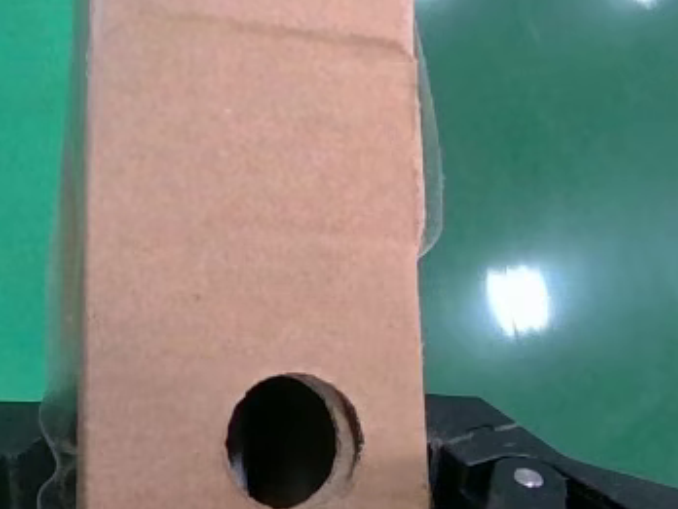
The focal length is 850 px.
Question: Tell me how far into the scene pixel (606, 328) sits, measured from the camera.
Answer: 823 millimeters

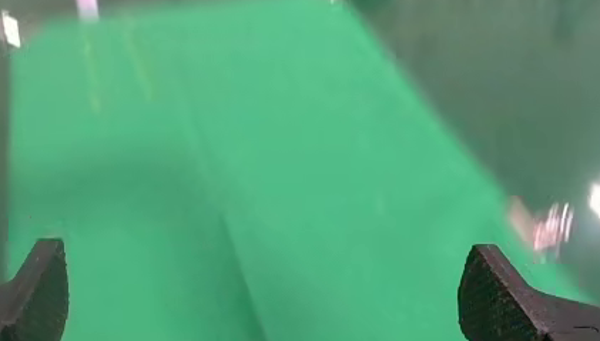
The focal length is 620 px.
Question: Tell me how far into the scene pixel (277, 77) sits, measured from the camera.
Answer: 970 millimeters

